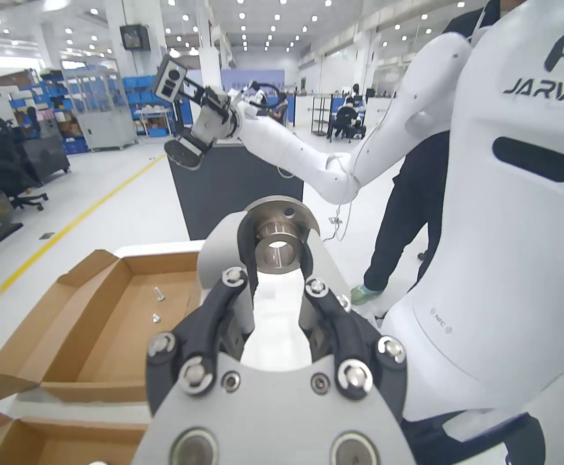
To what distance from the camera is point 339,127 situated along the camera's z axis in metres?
4.903

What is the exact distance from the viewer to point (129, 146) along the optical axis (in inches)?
206.57

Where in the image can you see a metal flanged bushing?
[276, 247]

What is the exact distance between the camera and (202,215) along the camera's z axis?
1296mm

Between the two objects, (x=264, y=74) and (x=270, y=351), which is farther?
(x=264, y=74)

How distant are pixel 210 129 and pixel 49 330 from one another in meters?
0.601

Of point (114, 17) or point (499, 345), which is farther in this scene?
point (114, 17)

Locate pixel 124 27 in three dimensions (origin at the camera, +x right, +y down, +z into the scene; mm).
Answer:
(-3514, -4823, 4381)

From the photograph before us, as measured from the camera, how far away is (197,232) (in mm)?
1369

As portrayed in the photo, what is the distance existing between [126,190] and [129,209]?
66.5 centimetres

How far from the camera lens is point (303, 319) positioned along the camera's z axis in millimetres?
97

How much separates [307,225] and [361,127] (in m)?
5.746

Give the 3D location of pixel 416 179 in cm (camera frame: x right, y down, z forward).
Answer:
(58.0, -23.0, 84.8)

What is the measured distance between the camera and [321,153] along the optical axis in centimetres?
53.3

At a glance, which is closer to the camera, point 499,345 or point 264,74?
point 499,345

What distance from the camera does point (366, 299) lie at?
135.9 centimetres

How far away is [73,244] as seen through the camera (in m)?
1.902

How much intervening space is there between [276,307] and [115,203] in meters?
3.017
